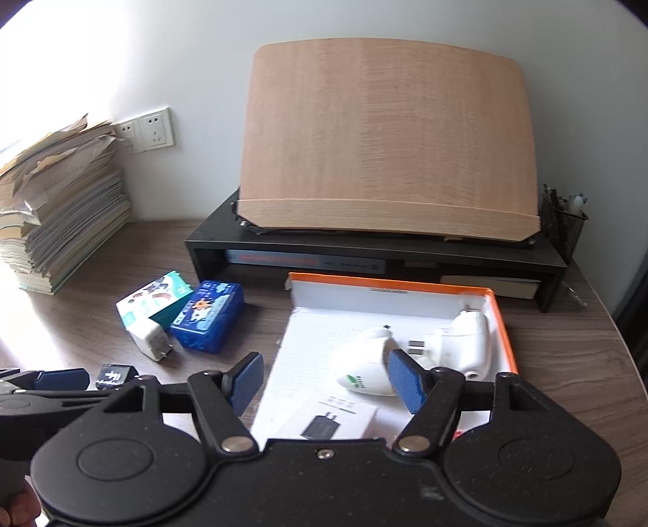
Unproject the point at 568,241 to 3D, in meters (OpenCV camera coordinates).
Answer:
(0.414, -0.073, 0.390)

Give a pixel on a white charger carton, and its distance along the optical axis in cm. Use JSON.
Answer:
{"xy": [328, 418], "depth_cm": 21.3}

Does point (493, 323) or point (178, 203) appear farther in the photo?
point (178, 203)

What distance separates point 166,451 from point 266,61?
1.484 feet

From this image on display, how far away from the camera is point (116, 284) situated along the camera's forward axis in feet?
1.395

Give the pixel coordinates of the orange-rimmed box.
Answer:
(504,324)

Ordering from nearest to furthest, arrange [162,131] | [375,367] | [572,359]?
1. [375,367]
2. [572,359]
3. [162,131]

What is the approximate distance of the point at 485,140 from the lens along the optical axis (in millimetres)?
312

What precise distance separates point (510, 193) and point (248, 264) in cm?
38.4

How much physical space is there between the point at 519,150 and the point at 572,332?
0.250m

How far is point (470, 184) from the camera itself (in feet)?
1.068

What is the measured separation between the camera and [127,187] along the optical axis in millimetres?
577

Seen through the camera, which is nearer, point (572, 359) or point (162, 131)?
point (572, 359)

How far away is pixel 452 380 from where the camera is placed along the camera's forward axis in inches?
3.30

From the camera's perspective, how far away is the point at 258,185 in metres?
0.363

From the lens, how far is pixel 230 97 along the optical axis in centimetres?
43.8

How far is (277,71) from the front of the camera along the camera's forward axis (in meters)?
0.335

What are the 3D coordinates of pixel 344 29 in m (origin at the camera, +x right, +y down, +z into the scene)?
(0.029, -0.392, 0.343)

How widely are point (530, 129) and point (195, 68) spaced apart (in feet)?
1.822
